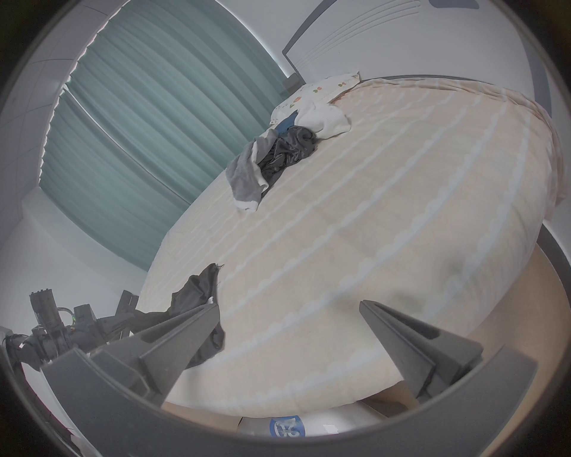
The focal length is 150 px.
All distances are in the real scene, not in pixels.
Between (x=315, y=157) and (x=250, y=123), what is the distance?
53.79 inches

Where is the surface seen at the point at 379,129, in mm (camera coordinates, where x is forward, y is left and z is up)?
(285, -219, 231)

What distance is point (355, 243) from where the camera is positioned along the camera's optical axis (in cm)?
18.8

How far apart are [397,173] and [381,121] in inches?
8.47

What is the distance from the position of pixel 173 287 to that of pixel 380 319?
661mm

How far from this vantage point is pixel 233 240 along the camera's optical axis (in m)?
0.390

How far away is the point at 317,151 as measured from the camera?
1.291ft

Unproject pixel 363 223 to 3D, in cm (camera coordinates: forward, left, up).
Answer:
(19.5, -10.6, 0.7)

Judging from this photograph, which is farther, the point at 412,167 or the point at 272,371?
the point at 412,167

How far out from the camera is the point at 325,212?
0.821 feet

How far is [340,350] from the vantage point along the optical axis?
0.415ft

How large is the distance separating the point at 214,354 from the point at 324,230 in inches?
11.24

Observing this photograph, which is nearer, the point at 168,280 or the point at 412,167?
the point at 412,167

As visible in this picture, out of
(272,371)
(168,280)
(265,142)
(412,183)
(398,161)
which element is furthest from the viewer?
(168,280)

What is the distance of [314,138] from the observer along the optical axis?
0.402m

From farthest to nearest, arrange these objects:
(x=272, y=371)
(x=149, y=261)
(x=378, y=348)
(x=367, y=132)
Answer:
(x=149, y=261)
(x=367, y=132)
(x=272, y=371)
(x=378, y=348)

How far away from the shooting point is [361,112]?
1.247 feet

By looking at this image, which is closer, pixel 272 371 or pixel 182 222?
pixel 272 371

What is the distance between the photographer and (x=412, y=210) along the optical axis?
0.159 m

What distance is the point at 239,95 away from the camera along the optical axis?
1146mm

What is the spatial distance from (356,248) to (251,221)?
0.273 m

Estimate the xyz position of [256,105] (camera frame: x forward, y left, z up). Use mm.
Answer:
(1252, 286, 1209)

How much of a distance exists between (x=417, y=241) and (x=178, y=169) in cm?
192.3
